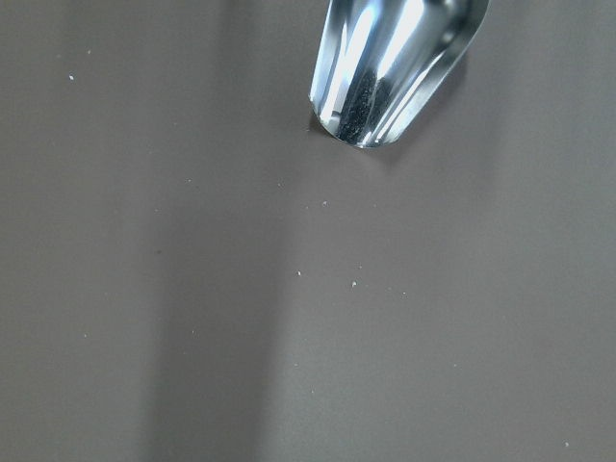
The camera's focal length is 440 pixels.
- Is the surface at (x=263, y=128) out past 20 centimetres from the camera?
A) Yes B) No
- A
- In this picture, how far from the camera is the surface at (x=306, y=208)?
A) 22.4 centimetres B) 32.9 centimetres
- B
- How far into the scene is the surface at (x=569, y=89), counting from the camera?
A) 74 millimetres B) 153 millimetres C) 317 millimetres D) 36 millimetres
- C
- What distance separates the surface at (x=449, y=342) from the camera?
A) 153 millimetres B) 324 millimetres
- B
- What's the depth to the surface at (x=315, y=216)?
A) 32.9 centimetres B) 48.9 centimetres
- A
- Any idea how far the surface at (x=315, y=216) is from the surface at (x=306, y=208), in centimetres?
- 0.9 centimetres
